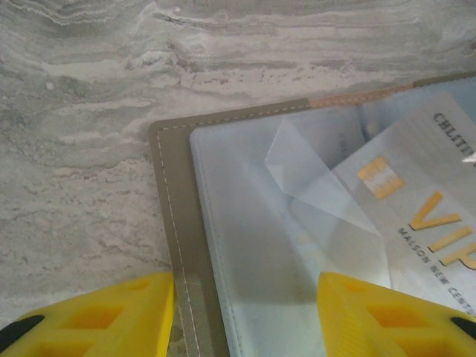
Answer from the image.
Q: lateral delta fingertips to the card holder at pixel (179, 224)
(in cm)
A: 2.3 centimetres left.
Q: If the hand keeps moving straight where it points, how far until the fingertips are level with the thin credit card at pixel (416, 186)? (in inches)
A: Something like 0.5 inches.
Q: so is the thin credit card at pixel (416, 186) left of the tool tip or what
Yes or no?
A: No.
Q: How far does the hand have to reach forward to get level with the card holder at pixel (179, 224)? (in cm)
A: The card holder at pixel (179, 224) is 1.5 centimetres ahead.
